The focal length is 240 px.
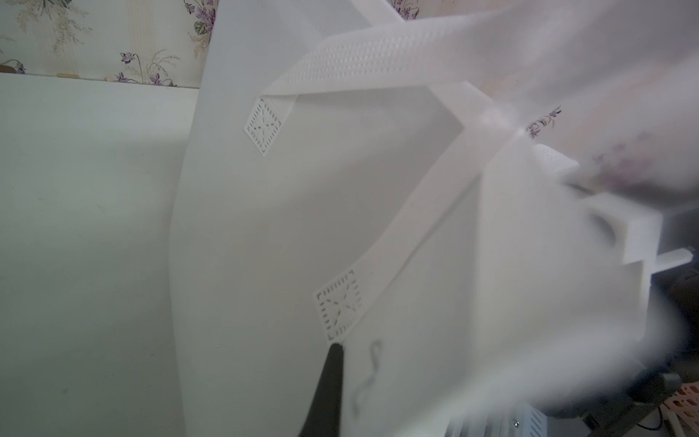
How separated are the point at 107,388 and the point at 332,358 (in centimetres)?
23.1

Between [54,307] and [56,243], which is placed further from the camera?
[56,243]

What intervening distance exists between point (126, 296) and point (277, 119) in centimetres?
23.8

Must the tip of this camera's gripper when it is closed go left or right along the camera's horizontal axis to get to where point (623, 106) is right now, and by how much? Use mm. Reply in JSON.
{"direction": "right", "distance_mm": 601}

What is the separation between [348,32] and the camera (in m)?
0.09

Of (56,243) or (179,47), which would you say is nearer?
(56,243)

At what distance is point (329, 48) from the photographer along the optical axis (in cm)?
10.0

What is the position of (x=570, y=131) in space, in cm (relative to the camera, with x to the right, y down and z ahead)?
(53.6, -18.7, 58.3)

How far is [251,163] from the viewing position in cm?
15.2

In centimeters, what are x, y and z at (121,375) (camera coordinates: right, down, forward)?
(-18.5, 12.4, 20.3)

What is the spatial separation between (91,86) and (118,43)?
0.10 metres

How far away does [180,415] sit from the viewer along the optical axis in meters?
0.20

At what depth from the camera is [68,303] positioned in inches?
8.50

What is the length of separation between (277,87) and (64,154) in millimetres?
355

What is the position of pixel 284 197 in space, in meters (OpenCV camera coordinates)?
(-0.033, -0.009, 0.133)

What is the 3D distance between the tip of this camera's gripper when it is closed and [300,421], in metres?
0.04

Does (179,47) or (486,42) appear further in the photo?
(179,47)

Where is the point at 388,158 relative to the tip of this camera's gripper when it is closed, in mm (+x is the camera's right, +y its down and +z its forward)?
(16, -70, -3)

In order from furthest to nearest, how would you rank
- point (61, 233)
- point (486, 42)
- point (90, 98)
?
point (90, 98), point (61, 233), point (486, 42)

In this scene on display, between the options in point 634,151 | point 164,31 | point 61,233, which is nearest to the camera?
point 61,233

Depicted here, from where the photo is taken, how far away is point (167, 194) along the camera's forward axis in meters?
0.33

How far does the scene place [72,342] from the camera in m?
0.20

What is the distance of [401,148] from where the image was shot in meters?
0.09

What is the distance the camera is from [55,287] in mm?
219

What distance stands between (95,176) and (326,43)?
36.0cm

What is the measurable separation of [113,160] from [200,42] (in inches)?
13.02

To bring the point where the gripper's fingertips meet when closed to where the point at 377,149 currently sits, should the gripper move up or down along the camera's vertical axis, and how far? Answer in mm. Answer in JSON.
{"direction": "up", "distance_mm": 75}
